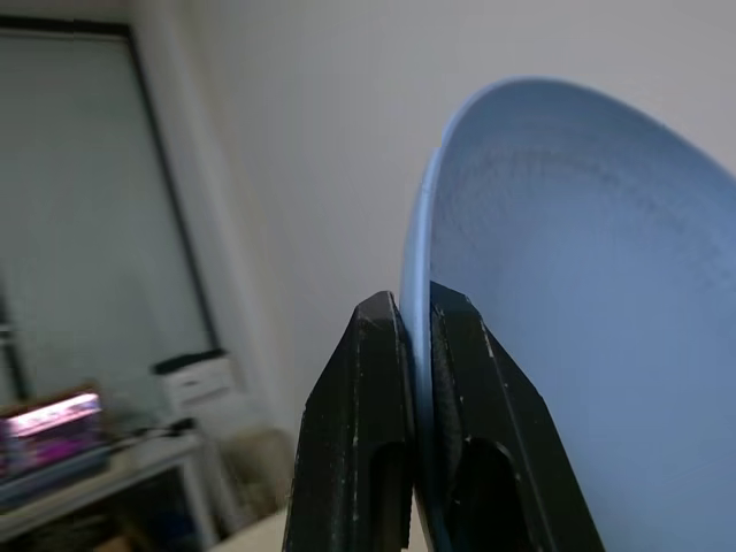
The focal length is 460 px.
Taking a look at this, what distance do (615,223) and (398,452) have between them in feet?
0.49

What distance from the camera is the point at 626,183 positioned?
0.579 ft

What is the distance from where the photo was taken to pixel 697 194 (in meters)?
0.18

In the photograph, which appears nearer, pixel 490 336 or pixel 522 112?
pixel 490 336

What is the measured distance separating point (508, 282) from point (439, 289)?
0.06 meters

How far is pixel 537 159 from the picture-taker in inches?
6.02

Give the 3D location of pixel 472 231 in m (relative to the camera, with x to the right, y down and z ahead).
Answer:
(0.032, -0.013, 0.130)

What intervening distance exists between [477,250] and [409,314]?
60mm

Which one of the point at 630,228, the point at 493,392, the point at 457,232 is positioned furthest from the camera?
the point at 630,228

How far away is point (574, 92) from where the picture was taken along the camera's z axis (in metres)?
0.15

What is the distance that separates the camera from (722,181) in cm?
17.9

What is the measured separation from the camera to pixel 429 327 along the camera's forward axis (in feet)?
0.25

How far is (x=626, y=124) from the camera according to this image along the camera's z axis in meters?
0.17

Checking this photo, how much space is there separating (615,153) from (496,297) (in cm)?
9.0

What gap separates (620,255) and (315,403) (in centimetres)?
14.6

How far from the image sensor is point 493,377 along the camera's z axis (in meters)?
0.07

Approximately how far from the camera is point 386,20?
0.85m

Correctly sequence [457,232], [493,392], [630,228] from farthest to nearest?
1. [630,228]
2. [457,232]
3. [493,392]

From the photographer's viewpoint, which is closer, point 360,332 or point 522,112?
point 360,332

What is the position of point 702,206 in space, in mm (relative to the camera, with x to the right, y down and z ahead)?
(138, -28, 182)

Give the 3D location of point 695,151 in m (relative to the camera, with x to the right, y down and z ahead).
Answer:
(0.133, -0.050, 0.179)

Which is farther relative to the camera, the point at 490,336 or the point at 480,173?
the point at 480,173

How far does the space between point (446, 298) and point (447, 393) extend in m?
0.02
